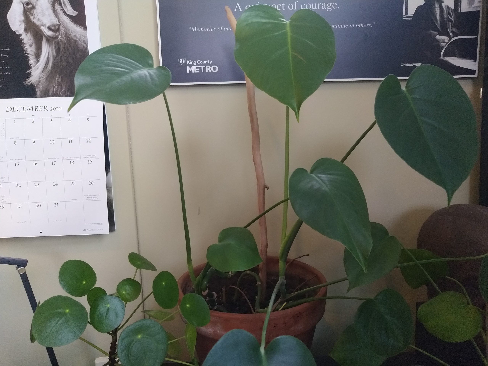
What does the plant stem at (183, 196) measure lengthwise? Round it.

34cm

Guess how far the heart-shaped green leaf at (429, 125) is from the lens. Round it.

47cm

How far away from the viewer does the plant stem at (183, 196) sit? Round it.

63cm

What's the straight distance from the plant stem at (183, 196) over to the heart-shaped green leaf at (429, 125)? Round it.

38cm

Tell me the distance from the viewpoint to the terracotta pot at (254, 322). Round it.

59cm

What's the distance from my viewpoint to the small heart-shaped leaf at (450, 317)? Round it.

57cm

